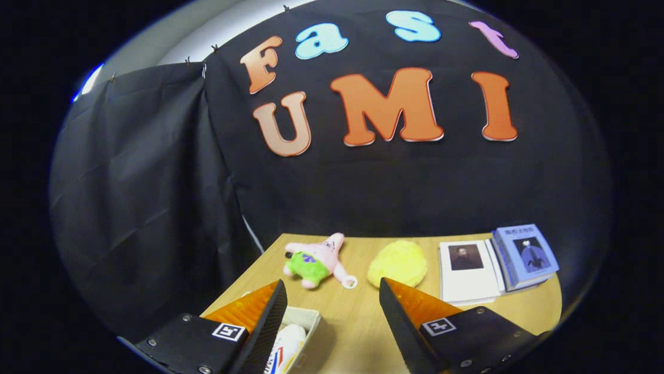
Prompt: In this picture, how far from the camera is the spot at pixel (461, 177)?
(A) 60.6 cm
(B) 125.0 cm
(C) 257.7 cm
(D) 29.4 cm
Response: A

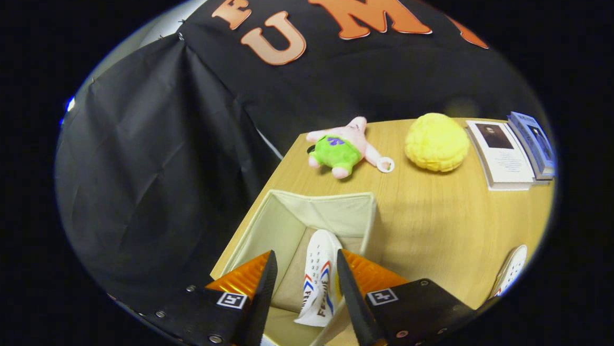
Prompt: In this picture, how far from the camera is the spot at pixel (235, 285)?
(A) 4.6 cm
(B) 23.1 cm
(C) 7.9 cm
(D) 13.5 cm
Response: C

